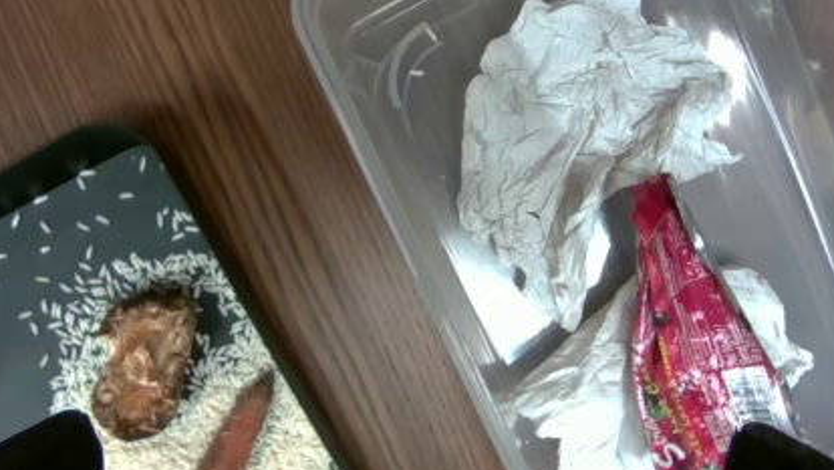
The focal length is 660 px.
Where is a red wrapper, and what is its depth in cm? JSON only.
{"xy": [710, 388], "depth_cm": 27.3}
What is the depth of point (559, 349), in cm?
29.1
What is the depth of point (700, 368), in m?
0.27
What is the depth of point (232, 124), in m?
0.29
